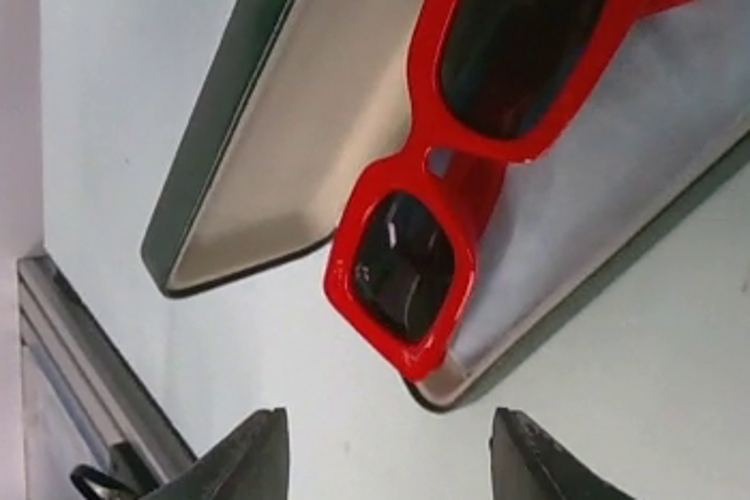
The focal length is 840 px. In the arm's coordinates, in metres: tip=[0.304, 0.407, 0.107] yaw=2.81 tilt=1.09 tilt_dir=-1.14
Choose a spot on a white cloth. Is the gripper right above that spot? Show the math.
White cloth: pixel (697, 67)
Going straight down, the gripper lands at: (677, 359)
Offset right in the picture ≈ 0.004 m
Offset up in the picture ≈ 0.066 m
Picture right, in the arm's axes = (cos(yaw), sin(yaw)) = (cos(2.81), sin(2.81)) = (-0.946, 0.326)
Picture up, in the arm's axes = (-sin(yaw), cos(yaw)) = (-0.326, -0.946)
Move = offset right · picture right + offset up · picture up = 0.004 · (-0.946, 0.326) + 0.066 · (-0.326, -0.946) = (-0.025, -0.061) m
Target = tip + move = (0.304, 0.407) + (-0.025, -0.061) = (0.279, 0.346) m
Length of the move = √((-0.025)² + (-0.061)²) = 0.066 m
Lined up (within 0.02 m)? 0.066 ≥ 0.02, so no
